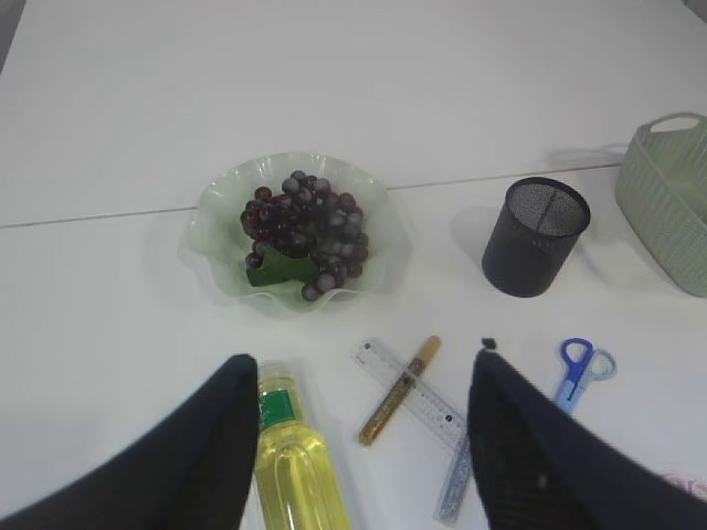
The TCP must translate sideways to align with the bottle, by 45 millimeters left.
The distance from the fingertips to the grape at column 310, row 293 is 430 millimeters.
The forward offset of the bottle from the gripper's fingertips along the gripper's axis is 214 millimeters.
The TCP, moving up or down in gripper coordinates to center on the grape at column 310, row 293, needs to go 167 millimeters down.
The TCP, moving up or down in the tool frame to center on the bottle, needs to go 238 millimeters down.
